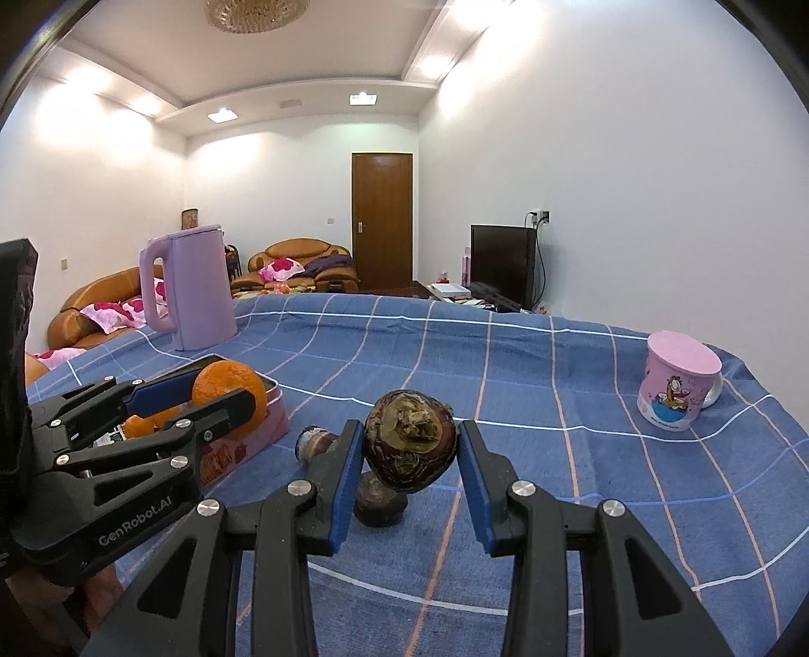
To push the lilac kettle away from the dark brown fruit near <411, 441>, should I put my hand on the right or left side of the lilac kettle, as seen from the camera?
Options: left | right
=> right
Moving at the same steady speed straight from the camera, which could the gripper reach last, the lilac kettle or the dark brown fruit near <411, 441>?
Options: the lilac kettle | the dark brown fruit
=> the lilac kettle
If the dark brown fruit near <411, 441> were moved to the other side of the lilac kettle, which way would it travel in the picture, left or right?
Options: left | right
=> left
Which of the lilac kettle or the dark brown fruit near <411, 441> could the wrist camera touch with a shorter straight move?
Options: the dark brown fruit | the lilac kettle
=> the dark brown fruit
